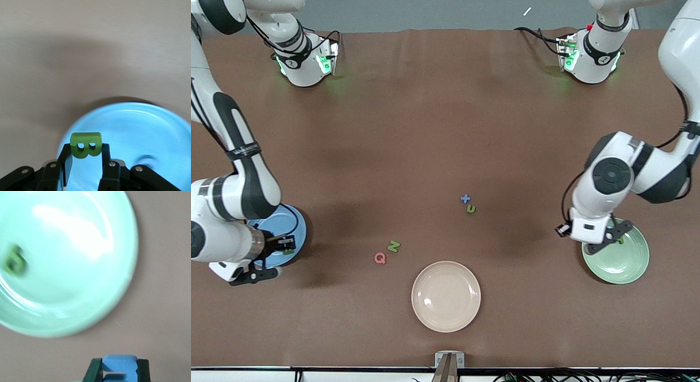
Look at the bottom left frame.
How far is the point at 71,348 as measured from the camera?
0.902ft

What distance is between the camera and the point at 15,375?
0.29 metres

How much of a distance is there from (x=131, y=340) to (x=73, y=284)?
91mm

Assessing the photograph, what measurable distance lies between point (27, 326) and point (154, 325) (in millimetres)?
139

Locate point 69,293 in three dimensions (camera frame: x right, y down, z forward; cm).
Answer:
(-2.9, 0.8, 27.0)

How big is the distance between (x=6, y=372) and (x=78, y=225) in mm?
196

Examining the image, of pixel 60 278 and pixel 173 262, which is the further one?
pixel 60 278

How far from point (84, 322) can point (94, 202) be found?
0.13m

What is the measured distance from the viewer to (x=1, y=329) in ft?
0.97

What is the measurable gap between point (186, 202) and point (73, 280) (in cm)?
15.0

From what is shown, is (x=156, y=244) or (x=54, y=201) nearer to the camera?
(x=156, y=244)

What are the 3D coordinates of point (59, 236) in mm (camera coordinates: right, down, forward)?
(-39, -56, 272)

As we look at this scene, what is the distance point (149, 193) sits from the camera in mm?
248

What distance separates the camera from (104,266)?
258 millimetres

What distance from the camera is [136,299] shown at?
254 mm

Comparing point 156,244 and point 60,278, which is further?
point 60,278

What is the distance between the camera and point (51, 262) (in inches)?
10.83

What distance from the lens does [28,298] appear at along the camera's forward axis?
0.924 feet

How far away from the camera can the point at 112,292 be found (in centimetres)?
24.6

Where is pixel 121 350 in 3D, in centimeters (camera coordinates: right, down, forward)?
(3.0, 7.2, 26.0)

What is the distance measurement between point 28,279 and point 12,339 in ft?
0.25
